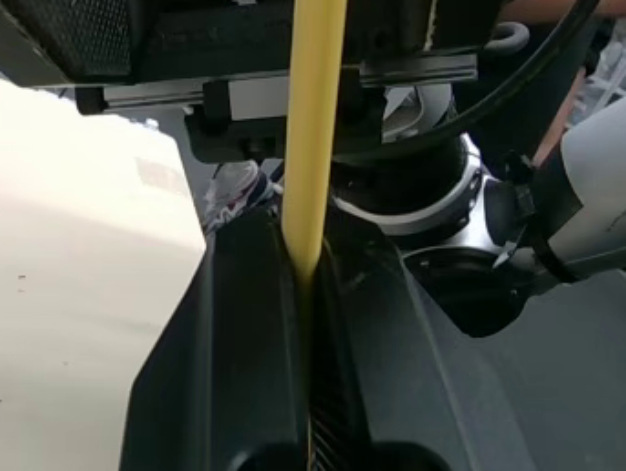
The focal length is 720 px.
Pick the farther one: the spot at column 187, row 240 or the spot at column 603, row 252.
The spot at column 187, row 240.
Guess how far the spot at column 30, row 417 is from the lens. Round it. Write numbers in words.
Twenty-nine centimetres.
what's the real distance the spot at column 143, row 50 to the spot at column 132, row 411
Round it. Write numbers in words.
Nine centimetres.
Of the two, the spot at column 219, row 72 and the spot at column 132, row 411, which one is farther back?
The spot at column 219, row 72.
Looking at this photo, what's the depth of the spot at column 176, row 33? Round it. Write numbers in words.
Fourteen centimetres.
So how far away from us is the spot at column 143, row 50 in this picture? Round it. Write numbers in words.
Thirteen centimetres.
